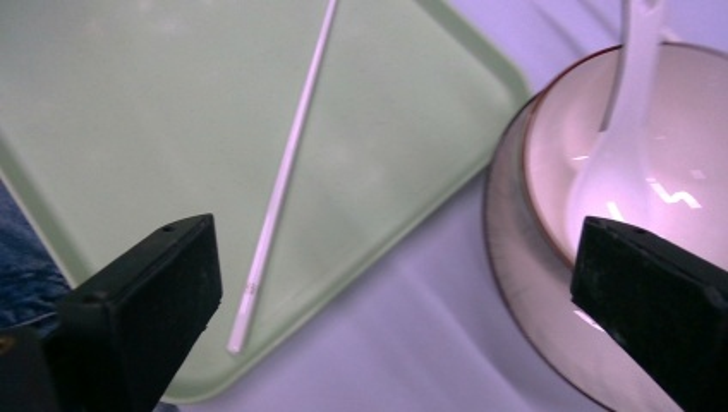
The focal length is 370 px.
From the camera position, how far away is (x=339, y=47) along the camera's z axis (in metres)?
0.236

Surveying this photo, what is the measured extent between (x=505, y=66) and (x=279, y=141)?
0.142m

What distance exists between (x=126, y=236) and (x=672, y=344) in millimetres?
233

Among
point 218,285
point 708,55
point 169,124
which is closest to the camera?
point 218,285

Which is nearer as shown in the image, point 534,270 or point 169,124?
point 534,270

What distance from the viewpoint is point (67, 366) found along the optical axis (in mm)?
54

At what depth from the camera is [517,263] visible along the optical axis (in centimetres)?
17.7

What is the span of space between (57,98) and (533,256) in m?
0.289

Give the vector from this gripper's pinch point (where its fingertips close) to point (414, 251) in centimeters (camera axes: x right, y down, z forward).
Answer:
(1.9, 1.9, 9.1)

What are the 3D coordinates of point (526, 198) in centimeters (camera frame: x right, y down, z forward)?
(6.1, -0.3, 13.9)

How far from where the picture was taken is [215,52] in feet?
0.773

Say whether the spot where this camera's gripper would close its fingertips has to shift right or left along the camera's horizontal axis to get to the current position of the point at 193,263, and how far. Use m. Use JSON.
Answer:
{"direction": "left", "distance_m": 0.045}

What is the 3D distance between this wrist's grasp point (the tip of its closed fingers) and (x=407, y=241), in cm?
9.5

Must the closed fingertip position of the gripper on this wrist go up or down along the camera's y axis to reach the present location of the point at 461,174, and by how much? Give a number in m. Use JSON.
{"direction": "up", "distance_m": 0.024}

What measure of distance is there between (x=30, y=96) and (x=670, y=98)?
34.8cm

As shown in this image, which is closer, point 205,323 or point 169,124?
point 205,323

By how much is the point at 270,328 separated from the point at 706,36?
1.054ft

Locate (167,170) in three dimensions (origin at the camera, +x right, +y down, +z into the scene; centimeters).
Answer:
(-11.3, -2.0, 21.5)

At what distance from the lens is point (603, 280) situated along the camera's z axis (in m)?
0.084

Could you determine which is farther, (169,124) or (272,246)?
(169,124)

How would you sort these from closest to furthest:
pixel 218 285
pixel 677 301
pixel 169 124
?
1. pixel 677 301
2. pixel 218 285
3. pixel 169 124

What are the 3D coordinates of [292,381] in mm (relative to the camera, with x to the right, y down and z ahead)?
(-35, 89, 187)

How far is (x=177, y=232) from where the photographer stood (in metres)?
0.078

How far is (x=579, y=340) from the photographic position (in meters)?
0.172

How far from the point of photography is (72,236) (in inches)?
8.09

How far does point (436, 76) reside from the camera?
23.0cm

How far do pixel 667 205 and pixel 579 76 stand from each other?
0.291 ft
